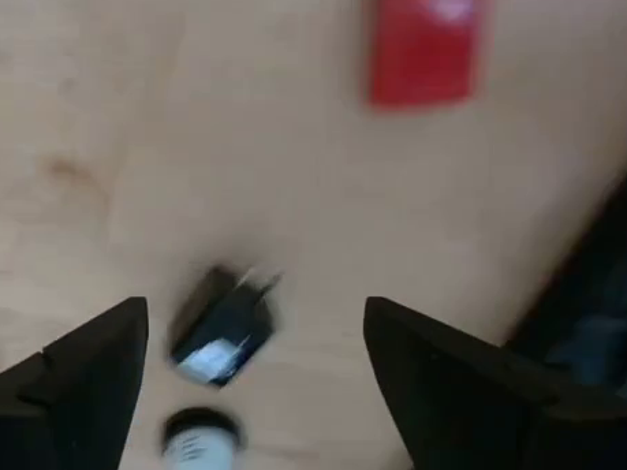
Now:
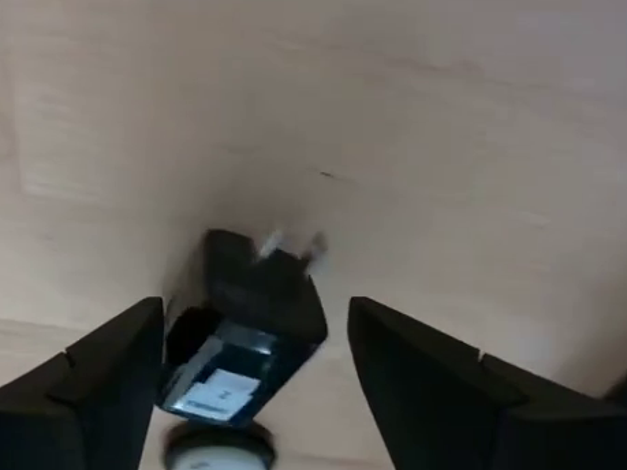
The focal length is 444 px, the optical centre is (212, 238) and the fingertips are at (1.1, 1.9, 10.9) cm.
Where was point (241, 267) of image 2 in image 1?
[228, 291]
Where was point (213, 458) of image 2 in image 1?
[202, 433]
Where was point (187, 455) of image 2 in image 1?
[181, 434]
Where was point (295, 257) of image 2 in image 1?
[259, 287]
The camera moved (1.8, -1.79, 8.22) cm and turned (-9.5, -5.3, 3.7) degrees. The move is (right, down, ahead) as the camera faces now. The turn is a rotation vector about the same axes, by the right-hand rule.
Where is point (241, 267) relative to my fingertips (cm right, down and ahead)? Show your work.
Match in image 1: (228, 291)
Lens distortion: small
Without the rotation = (228, 291) rotated by (9.5, 5.3, -3.7) degrees = (270, 215)
Shift in y = 215 - 267 = -52 px
Pixels from centre = 215 - 238 = -23 px
Depth = (focal length · move down - pixels from centre · move ahead) / shift = (444 · (-1.79) - (-23) · 8.22) / (-52) = (-794.76 - (-189.06)) / (-52) = -605.7 / (-52) = 11.6 cm
Right of the camera = (x - centre x) · depth / focal length = (241 - 212) · 11.6 / 444 = 0.8 cm
Down from the camera = (y - centre y) · depth / focal length = (267 - 238) · 11.6 / 444 = 0.8 cm
From the fingertips = (right, down, depth) - fingertips = (0.8, 0.8, 11.6) - (1.1, 1.9, 10.9) = (-0.3, -1.1, 0.7) cm
Would closing now pinch that exact spot? maybe
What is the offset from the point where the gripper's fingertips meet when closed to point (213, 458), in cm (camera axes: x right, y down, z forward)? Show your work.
Match in image 1: (202, 433)
Lens distortion: small
Without the rotation = (202, 433) rotated by (9.5, 5.3, -3.7) degrees = (252, 350)
Shift in y = 350 - 458 = -108 px
Pixels from centre = 350 - 238 = 112 px
Depth = (focal length · move down - pixels from centre · move ahead) / shift = (444 · (-1.79) - 112 · 8.22) / (-108) = (-794.76 - 920.64) / (-108) = -1715.4 / (-108) = 15.9 cm
Right of the camera = (x - centre x) · depth / focal length = (213 - 212) · 15.9 / 444 = 0.0 cm
Down from the camera = (y - centre y) · depth / focal length = (458 - 238) · 15.9 / 444 = 7.9 cm
From the fingertips = (right, down, depth) - fingertips = (0.0, 7.9, 15.9) - (1.1, 1.9, 10.9) = (-1.1, 6.0, 5.0) cm
Would closing now pinch that exact spot? no
